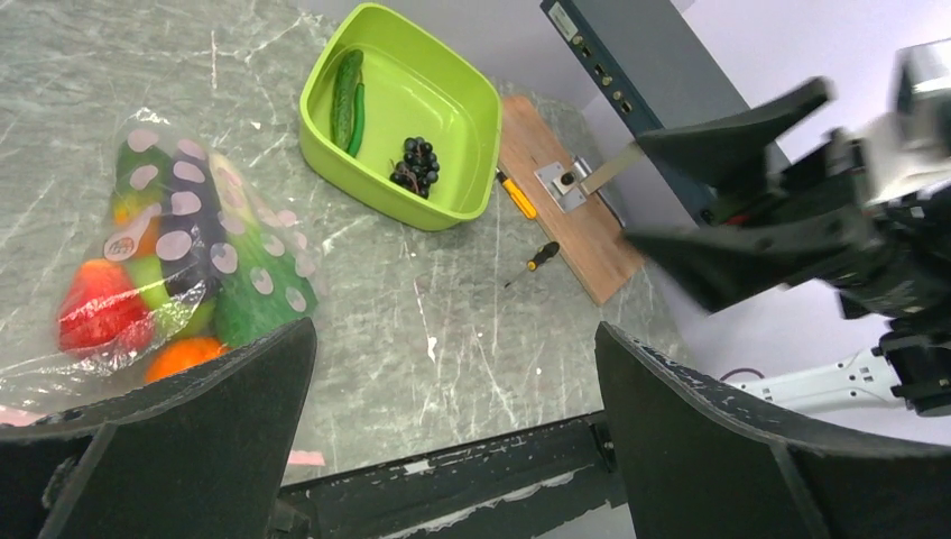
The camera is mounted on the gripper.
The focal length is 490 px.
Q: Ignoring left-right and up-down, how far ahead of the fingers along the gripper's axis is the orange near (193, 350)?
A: 11.9 centimetres.
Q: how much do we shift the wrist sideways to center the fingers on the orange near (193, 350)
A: Left: 22.8 centimetres.
